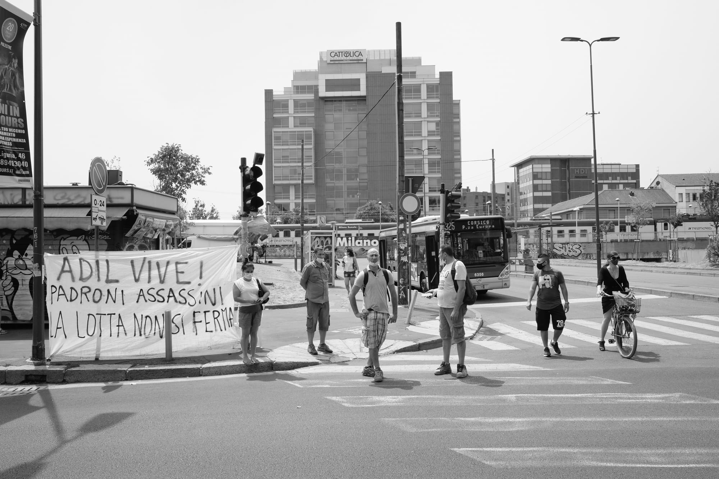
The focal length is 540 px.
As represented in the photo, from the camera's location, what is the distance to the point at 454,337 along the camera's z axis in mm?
7664

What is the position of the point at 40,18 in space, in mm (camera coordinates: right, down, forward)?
(-5140, -3566, 8703)

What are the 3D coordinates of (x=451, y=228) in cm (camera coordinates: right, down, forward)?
(319, -40, 1872)

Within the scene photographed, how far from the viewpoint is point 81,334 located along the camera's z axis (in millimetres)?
8961

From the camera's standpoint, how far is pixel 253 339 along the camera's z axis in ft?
28.1

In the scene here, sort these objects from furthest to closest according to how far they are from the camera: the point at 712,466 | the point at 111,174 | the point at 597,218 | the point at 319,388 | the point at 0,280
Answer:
the point at 597,218 > the point at 111,174 > the point at 0,280 > the point at 319,388 > the point at 712,466

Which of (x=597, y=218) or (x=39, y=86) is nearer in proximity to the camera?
(x=39, y=86)

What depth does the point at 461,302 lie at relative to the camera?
7605 millimetres

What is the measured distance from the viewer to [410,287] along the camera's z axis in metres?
14.1

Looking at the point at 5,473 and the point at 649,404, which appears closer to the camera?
the point at 5,473

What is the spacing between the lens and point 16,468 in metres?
4.45

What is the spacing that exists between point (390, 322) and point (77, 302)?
17.3 ft

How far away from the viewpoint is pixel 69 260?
29.5ft

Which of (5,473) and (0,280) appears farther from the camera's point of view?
(0,280)

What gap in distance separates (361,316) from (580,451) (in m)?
3.56

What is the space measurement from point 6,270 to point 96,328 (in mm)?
5059

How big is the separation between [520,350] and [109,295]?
23.7 ft

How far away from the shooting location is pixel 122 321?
9.08m

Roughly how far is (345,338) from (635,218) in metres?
68.0

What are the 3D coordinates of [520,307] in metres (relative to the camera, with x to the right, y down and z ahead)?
(4.91, 2.06, 16.48)

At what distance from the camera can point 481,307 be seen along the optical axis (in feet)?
54.5

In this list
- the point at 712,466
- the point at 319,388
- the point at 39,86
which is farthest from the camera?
the point at 39,86

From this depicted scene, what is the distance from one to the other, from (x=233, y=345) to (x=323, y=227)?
75.6ft
